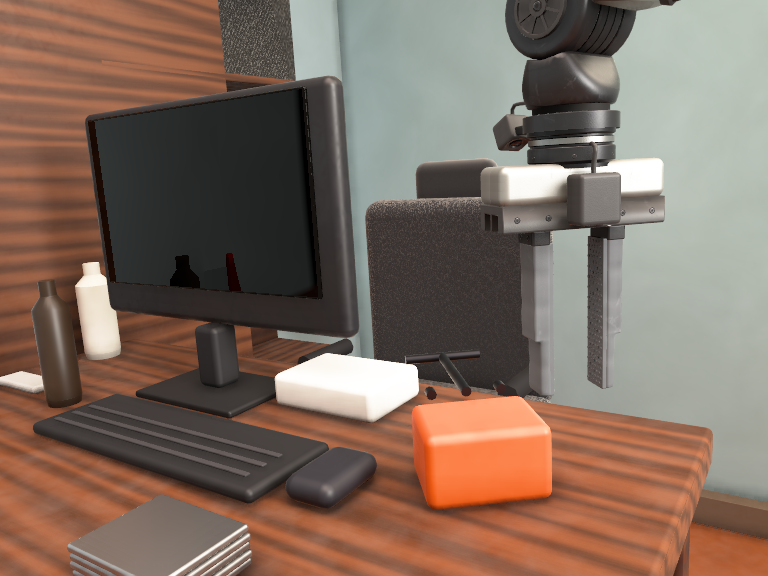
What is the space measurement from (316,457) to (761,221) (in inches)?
61.23

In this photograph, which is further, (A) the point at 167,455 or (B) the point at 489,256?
(B) the point at 489,256

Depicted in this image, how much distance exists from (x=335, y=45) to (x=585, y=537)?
7.112ft

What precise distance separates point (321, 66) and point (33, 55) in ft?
4.11

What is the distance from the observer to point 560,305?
213.6 cm

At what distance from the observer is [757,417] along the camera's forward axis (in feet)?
6.14

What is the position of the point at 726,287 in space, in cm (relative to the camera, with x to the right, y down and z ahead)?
(98.3, -0.1, 185.2)

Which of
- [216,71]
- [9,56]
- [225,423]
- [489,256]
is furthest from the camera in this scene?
[216,71]

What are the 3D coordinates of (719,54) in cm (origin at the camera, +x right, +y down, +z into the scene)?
(91.3, -63.6, 175.6)

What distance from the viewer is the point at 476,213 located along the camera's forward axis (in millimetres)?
1495

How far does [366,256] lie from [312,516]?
1.92 m

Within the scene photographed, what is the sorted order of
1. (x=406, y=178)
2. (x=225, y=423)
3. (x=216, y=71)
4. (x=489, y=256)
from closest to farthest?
(x=225, y=423) < (x=489, y=256) < (x=216, y=71) < (x=406, y=178)

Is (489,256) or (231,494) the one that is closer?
(231,494)

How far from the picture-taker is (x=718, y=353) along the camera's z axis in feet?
6.22

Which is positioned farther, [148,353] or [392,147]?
[392,147]

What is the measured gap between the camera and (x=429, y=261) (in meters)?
1.59

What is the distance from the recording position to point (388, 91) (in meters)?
2.35

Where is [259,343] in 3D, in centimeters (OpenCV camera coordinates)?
(-40.7, 18.1, 210.8)

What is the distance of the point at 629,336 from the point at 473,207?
0.84 m

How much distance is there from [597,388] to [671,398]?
225 millimetres

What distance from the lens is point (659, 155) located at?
1.89 meters

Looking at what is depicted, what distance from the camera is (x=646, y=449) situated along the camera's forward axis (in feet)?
2.47

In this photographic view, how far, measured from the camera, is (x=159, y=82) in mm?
1459
